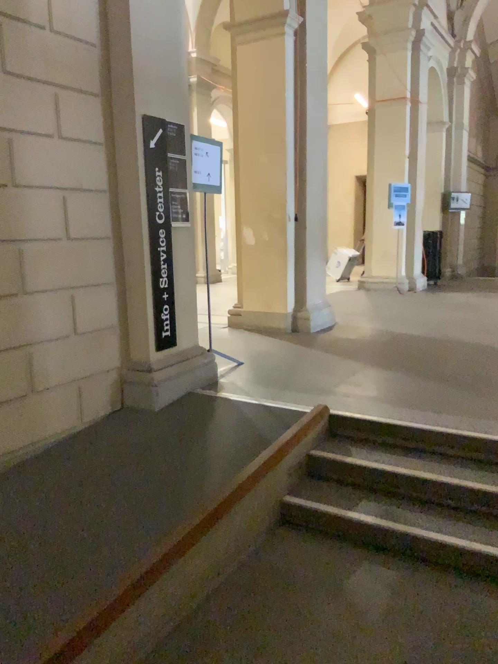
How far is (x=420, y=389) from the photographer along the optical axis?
3840 millimetres

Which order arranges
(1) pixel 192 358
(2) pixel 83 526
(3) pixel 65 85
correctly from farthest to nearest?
1. (1) pixel 192 358
2. (3) pixel 65 85
3. (2) pixel 83 526

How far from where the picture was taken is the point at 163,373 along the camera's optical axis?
3672 millimetres

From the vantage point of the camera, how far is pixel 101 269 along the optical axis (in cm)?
345

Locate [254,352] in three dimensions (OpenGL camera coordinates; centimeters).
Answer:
(4, -19, -471)

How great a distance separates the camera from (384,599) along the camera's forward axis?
230 centimetres

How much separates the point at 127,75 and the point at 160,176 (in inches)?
25.0

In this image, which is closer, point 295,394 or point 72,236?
point 72,236

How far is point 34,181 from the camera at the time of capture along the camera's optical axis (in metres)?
2.97

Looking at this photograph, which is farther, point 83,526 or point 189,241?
point 189,241

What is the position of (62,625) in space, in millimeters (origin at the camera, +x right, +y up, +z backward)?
(-617, -970, -1826)

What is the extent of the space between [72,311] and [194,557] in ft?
5.46

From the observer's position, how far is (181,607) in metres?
2.20

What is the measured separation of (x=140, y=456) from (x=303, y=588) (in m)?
1.11

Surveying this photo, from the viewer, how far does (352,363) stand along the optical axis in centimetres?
438

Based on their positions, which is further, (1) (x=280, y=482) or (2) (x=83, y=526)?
(1) (x=280, y=482)

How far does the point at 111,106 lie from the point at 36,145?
0.61 meters

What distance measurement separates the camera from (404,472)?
9.41 feet

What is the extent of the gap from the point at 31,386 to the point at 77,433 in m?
0.44

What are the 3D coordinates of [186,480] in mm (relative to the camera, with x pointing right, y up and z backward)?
(-309, -730, -2709)

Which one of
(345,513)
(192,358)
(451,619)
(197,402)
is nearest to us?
(451,619)

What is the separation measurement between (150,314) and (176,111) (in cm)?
138

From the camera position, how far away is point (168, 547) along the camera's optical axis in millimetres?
2119
